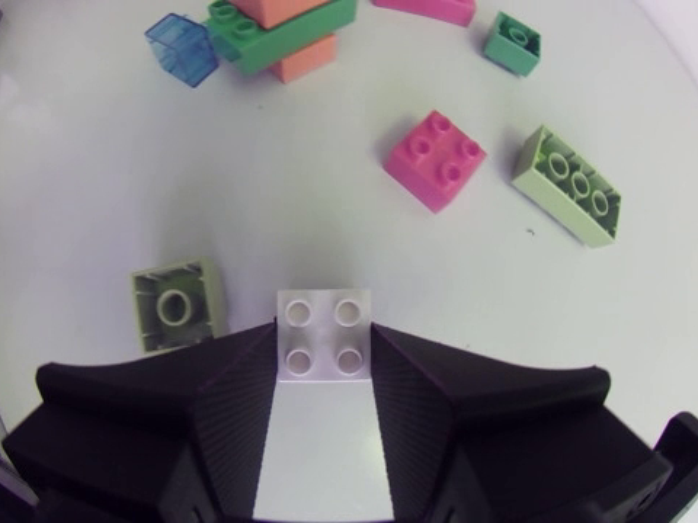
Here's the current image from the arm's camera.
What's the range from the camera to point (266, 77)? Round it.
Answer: Roughly 15 cm from the viewpoint.
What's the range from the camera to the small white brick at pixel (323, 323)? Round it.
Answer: Roughly 11 cm from the viewpoint.
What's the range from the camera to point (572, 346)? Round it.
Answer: Roughly 14 cm from the viewpoint.
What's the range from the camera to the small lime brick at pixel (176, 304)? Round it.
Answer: Roughly 11 cm from the viewpoint.
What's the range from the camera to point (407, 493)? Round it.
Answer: Roughly 7 cm from the viewpoint.
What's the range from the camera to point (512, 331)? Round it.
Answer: Roughly 14 cm from the viewpoint.
